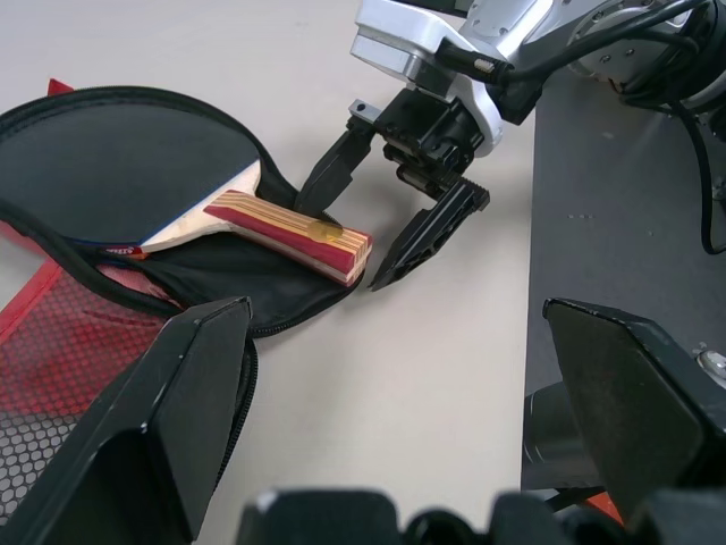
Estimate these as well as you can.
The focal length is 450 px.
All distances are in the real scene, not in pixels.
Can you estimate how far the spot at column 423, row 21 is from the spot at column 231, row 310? 6.5in
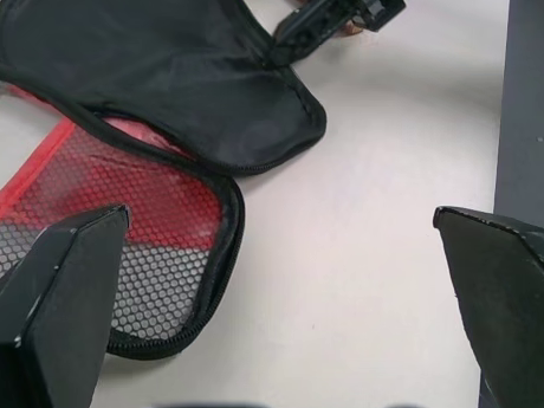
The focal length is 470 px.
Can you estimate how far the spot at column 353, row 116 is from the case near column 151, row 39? 6.4in
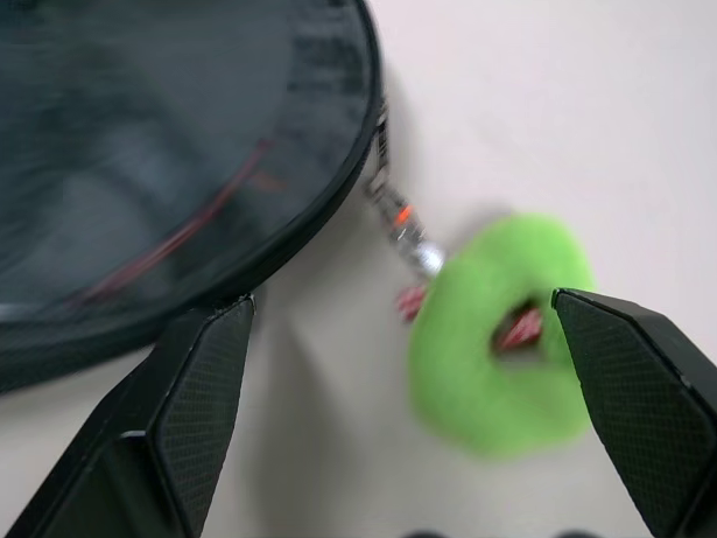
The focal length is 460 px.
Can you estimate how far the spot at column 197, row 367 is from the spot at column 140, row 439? 0.6in
